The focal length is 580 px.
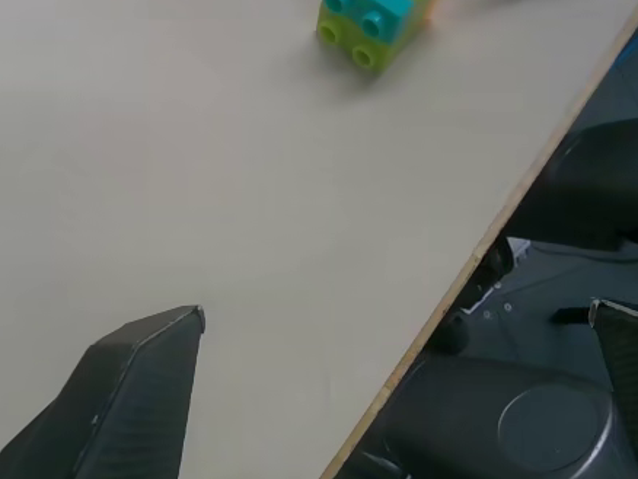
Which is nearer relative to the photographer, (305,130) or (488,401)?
(305,130)

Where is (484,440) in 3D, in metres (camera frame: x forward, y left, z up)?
(0.359, -0.107, -0.129)

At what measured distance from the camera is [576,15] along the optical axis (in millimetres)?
233

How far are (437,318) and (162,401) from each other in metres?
0.13

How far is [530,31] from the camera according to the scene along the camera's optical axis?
0.23 m

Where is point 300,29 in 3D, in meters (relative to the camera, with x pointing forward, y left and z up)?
(0.225, 0.007, 0.081)

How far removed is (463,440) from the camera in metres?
0.37

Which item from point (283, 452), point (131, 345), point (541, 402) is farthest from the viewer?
point (541, 402)

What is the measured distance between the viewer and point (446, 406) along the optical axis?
40.4cm

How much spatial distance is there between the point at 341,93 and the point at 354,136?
18 mm

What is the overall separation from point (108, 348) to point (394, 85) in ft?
0.56

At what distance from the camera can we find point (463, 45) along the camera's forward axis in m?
0.23

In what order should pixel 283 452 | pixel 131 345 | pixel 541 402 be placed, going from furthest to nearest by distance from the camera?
pixel 541 402 > pixel 283 452 > pixel 131 345

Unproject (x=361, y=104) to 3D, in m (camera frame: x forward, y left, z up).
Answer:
(0.216, -0.016, 0.050)

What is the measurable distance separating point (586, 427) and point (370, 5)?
0.835 feet

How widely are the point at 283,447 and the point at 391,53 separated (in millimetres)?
144

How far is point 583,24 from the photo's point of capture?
0.23 meters

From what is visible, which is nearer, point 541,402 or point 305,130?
point 305,130

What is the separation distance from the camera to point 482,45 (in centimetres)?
22.6

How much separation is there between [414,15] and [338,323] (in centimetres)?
11.5

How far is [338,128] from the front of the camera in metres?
0.21

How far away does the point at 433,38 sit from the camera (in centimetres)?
22.6

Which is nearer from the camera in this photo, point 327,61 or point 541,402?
point 327,61
